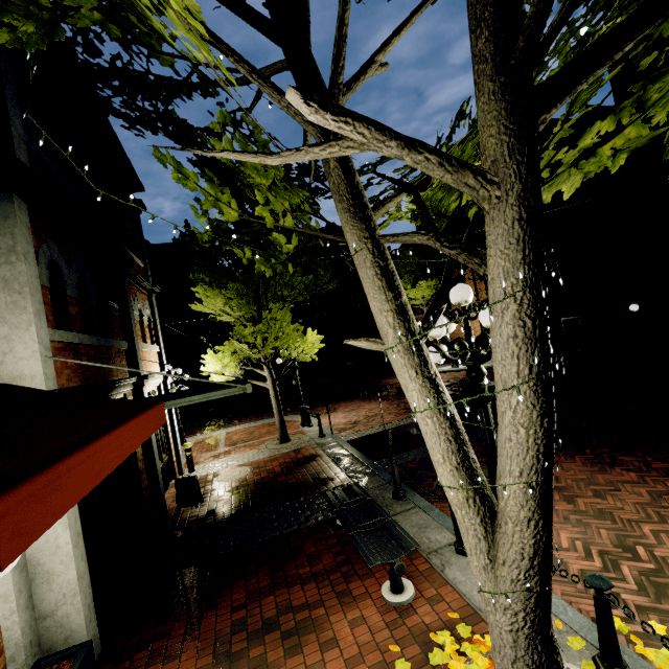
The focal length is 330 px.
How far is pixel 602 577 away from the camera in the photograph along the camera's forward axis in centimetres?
299

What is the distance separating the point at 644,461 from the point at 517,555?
22.1 feet

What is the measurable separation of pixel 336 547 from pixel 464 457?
160 inches

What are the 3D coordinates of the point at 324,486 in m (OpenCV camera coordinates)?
(-0.24, 3.63, 7.99)

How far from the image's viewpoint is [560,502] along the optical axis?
5.86 m

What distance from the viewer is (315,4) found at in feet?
262

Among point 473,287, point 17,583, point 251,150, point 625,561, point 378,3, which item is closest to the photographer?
point 251,150

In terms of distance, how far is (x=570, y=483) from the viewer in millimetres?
6395

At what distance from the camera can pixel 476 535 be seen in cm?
248

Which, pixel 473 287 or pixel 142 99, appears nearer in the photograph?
pixel 142 99

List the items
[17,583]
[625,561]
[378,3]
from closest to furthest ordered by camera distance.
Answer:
[17,583], [625,561], [378,3]

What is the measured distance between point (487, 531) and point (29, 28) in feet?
14.8

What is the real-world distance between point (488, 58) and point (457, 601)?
17.5 ft

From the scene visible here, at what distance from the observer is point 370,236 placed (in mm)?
3037

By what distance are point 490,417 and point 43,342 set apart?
17.9 feet

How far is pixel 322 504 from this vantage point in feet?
23.2

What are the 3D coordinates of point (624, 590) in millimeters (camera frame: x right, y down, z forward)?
(3408, 3003, 3930)

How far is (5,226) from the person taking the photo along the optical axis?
13.6ft

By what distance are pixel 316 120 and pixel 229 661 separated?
539cm

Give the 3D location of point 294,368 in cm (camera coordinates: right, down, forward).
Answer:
(-173, 146, 1435)

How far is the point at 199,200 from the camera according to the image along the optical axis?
12.9ft

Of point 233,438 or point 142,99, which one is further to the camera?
point 233,438

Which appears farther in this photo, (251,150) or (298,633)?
(298,633)
